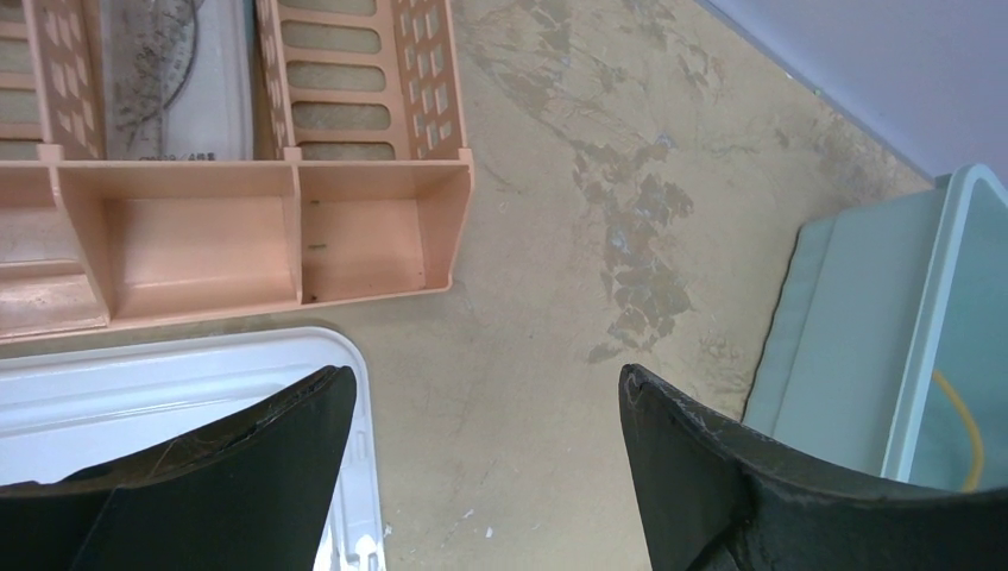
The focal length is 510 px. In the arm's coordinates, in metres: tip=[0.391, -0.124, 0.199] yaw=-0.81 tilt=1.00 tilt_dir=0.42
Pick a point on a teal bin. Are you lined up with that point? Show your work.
Teal bin: at (890, 314)
Going straight down, the gripper lands at: (357, 354)
Error right in the picture ≈ 0.370 m
Error up in the picture ≈ 0.029 m
Picture right, in the arm's axes = (cos(yaw), sin(yaw)) = (cos(-0.81), sin(-0.81)) = (0.689, -0.724)
Picture up, in the arm's axes = (-sin(yaw), cos(yaw)) = (0.724, 0.689)
Move = error right × picture right + error up × picture up = 0.370 × (0.689, -0.724) + 0.029 × (0.724, 0.689) = (0.276, -0.248) m
Target = tip + move = (0.391, -0.124) + (0.276, -0.248) = (0.667, -0.372) m
Length of the move = √(0.276² + (-0.248)²) = 0.371 m
Lined up (within 0.02 m)? 0.371 ≥ 0.02, so no
